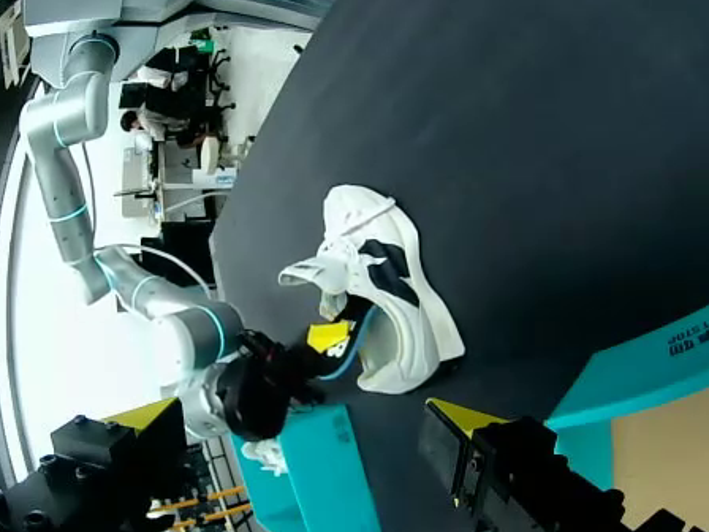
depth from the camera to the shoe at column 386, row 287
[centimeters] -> approx. 36 centimeters
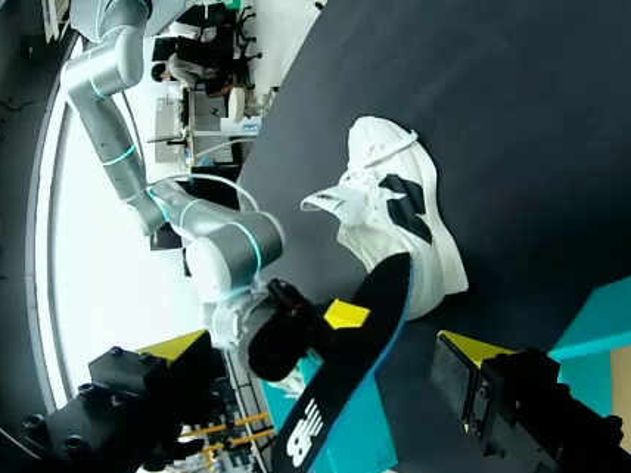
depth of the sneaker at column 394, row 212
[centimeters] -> approx. 35 centimeters
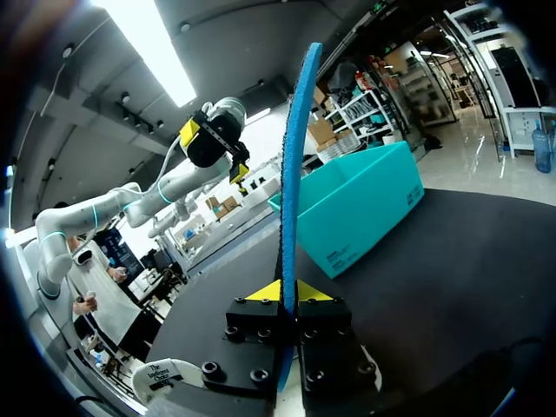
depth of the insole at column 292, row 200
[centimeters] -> approx. 8 centimeters
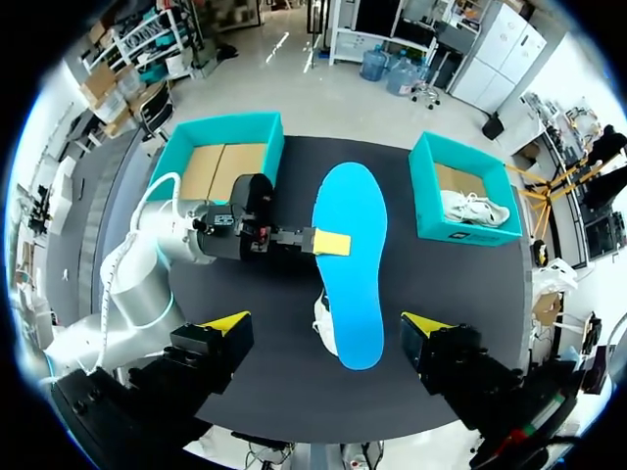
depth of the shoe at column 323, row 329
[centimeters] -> approx. 44 centimeters
